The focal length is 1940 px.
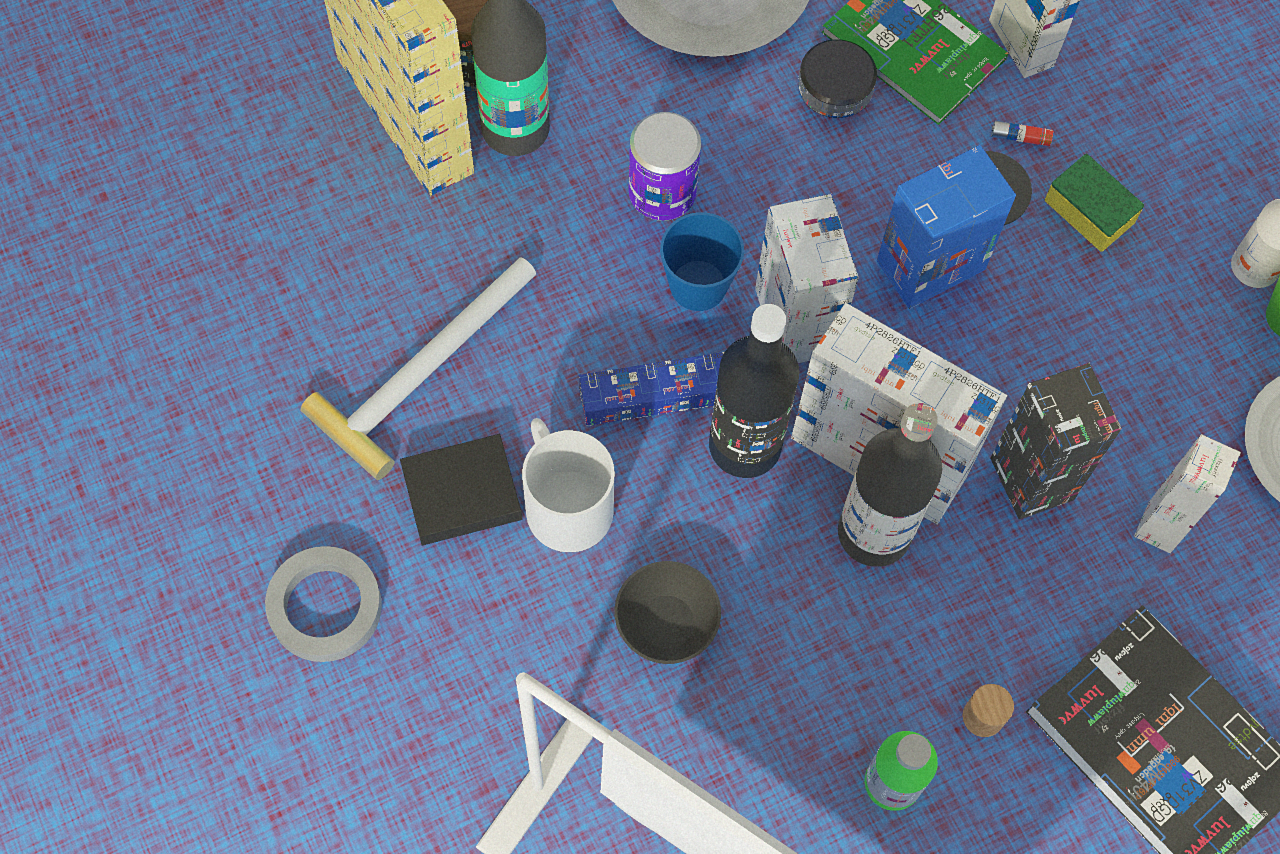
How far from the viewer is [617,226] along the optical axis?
2.100m

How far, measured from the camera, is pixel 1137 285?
208.6cm

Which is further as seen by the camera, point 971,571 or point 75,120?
point 75,120

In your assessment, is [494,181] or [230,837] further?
[494,181]

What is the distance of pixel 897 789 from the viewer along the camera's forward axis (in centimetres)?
178.4

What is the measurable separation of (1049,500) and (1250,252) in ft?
1.170

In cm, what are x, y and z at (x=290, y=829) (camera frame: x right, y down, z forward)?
(-33.3, 38.4, 184.9)

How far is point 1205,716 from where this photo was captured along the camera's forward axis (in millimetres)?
1877

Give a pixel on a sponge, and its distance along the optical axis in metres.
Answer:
(1094, 202), 2.077 metres

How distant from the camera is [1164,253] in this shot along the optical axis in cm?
210.1

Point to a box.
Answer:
(877, 394)

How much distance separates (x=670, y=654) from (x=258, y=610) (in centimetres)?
41.2

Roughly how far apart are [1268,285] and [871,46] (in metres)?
0.507

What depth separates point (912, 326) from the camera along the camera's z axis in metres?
2.062

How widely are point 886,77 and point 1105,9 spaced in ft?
0.905

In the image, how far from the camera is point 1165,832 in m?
1.834

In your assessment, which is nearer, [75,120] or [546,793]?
[546,793]

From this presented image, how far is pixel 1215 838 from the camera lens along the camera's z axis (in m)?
1.833

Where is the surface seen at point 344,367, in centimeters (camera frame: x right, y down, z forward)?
(-30.9, -6.2, 203.1)
